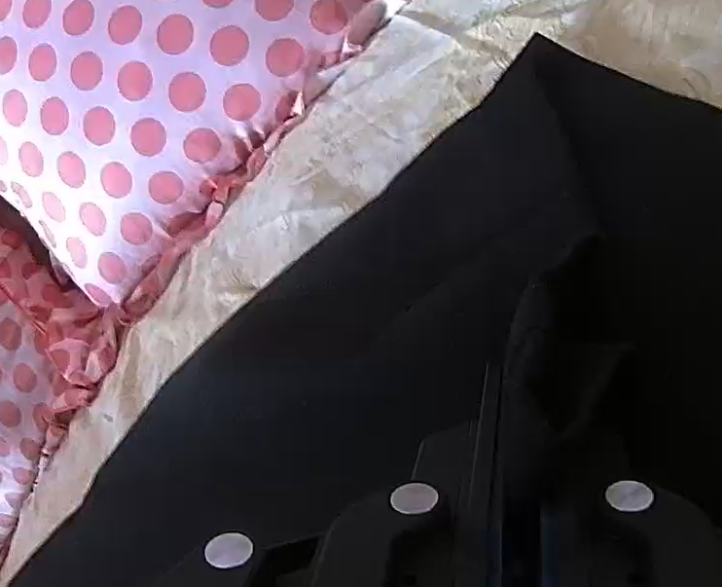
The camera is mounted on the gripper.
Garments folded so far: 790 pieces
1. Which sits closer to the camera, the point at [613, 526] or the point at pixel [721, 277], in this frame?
The point at [613, 526].
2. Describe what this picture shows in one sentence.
A large piece of black fabric lies on a crinkled cream-colored cloth beside white pillows with pink polka dots and ruffled edges, with dark gripper parts bearing pale round dots at the bottom.
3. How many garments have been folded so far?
790 pieces have been folded so far.
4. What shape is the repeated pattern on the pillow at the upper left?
It is a pattern of round polka dots.
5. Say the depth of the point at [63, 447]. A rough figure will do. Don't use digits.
Twenty inches.
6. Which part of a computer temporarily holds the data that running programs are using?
RAM, or random-access memory, holds that data.
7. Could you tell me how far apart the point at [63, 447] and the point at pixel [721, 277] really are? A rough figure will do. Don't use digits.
Twenty-two inches.
